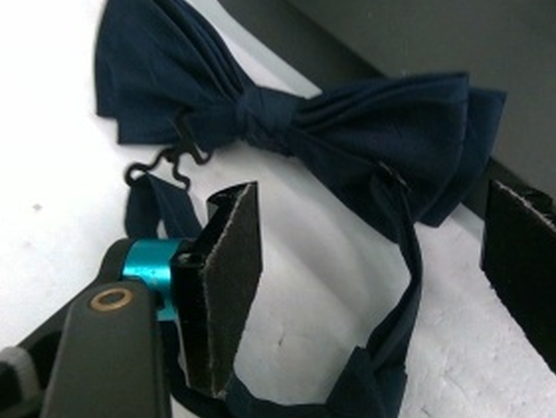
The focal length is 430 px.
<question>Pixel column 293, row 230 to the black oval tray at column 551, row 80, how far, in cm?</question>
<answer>11.5</answer>
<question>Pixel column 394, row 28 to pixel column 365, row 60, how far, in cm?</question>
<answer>5.4</answer>
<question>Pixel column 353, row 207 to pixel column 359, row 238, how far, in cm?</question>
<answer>1.0</answer>
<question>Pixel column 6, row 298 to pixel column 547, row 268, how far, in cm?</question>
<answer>13.5</answer>
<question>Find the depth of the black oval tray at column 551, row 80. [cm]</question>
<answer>15.2</answer>
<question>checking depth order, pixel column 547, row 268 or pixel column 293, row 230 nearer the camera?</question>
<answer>pixel column 547, row 268</answer>
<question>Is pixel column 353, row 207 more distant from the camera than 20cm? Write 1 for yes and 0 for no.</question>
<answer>0</answer>
